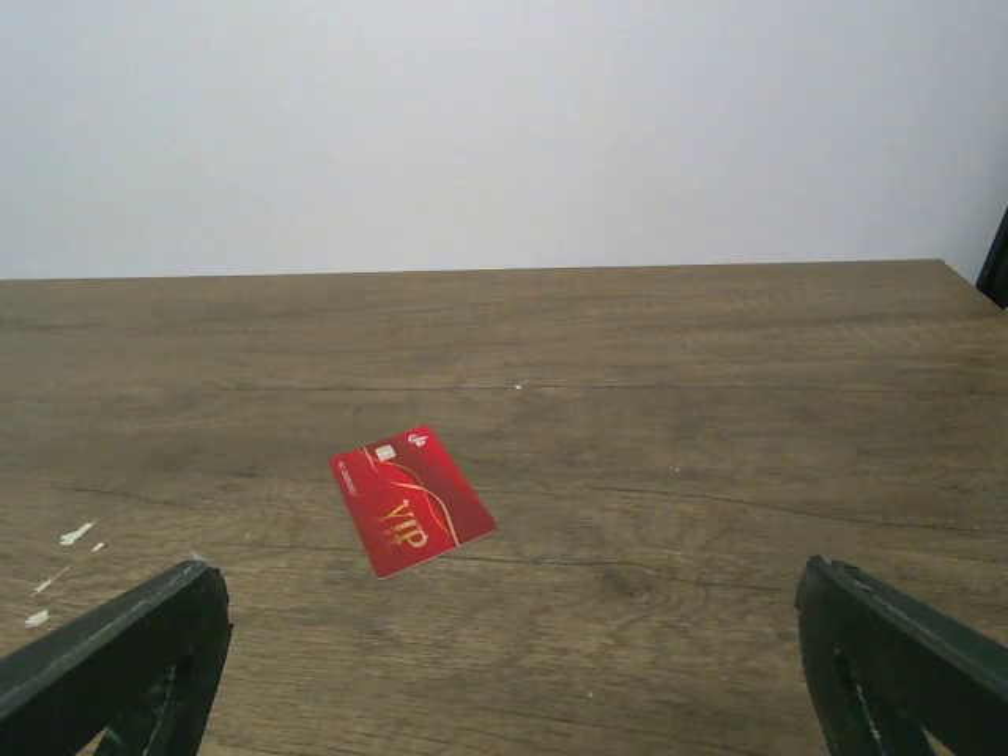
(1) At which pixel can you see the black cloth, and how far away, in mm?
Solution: Not in this picture.
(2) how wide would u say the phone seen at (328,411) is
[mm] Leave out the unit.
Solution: Not in frame.
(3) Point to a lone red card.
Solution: (410,501)
